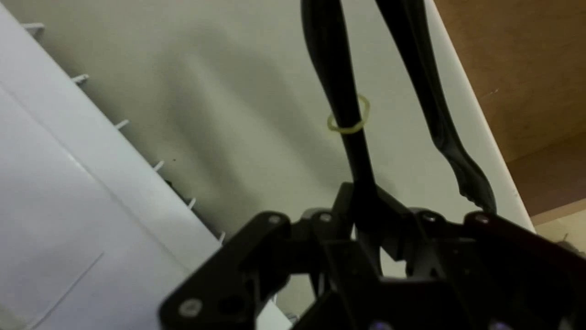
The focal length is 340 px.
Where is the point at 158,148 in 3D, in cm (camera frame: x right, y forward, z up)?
(-9.9, 24.2, 1.3)

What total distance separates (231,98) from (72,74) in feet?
0.356

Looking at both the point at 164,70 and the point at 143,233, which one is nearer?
the point at 143,233

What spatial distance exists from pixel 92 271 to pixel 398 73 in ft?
0.613

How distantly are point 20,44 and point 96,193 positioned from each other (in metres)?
0.087

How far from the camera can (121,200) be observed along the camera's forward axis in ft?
0.590

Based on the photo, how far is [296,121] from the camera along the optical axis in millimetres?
218

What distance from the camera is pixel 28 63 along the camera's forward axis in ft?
0.563

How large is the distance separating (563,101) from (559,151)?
0.169 ft

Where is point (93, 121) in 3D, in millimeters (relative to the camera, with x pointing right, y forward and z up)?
(-113, 188, 25)

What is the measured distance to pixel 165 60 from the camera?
0.211 m

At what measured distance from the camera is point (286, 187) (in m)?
0.244

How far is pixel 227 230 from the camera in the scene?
268mm

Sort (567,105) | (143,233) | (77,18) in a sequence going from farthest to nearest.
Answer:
(567,105)
(77,18)
(143,233)

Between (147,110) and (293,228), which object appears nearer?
(293,228)

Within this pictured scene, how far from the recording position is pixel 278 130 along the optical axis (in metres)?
0.223

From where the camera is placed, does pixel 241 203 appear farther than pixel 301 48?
Yes

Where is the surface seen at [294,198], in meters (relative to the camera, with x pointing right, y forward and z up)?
(-0.001, 0.247, -0.024)

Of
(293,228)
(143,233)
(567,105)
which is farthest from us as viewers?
(567,105)

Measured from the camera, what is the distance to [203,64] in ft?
0.686

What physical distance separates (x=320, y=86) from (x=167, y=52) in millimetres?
97

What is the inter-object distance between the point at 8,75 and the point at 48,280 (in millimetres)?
100

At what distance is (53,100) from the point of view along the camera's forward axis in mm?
174
